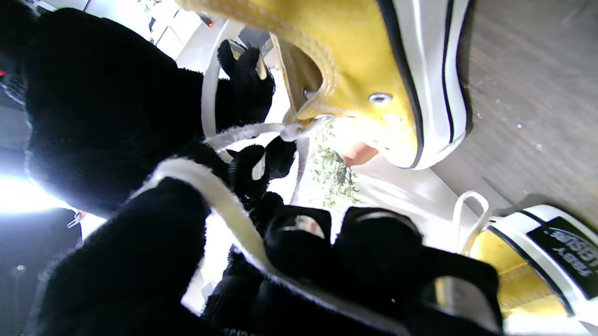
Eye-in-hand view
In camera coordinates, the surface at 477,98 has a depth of 0.127 m.
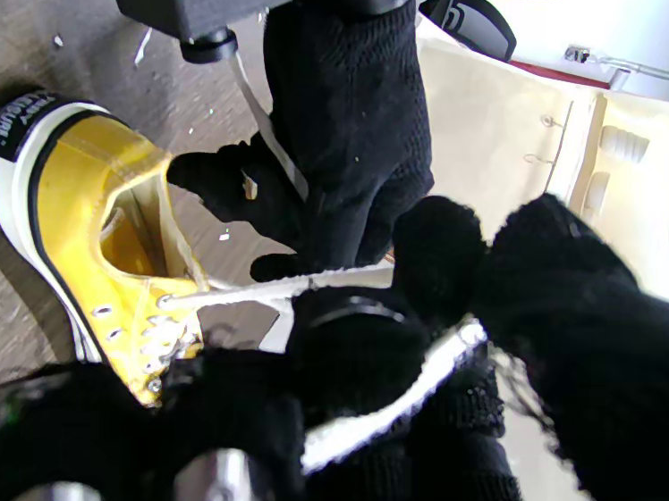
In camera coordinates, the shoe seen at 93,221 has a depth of 0.170 m.
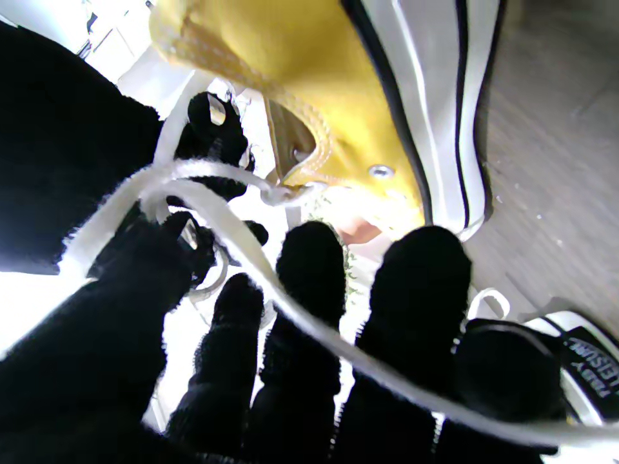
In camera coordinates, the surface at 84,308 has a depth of 0.058 m.
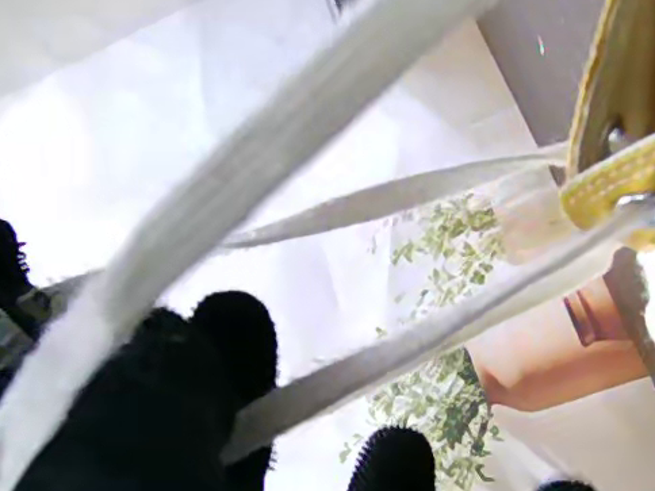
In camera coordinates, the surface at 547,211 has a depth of 0.549 m.
